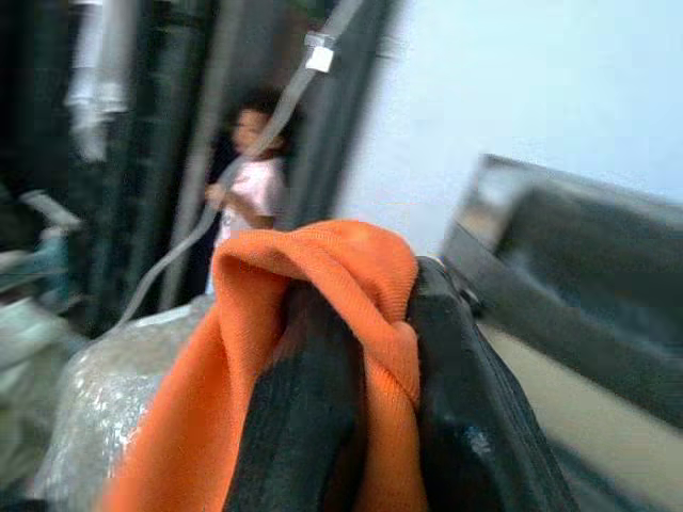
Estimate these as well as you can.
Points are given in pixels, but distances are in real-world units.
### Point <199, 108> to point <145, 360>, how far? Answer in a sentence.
The segment joining point <199, 108> and point <145, 360> has a length of 72.3 centimetres.

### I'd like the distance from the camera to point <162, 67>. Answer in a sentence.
Point <162, 67> sits 87.5 centimetres from the camera.

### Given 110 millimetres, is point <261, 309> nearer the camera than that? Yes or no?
Yes.

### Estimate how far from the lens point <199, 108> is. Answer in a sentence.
Relative to the camera, point <199, 108> sits at a depth of 88.3 centimetres.

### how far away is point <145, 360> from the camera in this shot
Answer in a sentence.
From where the picture was taken, point <145, 360> is about 28.0 centimetres away.

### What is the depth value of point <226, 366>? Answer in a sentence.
The distance between the lens and point <226, 366> is 8.4 centimetres.

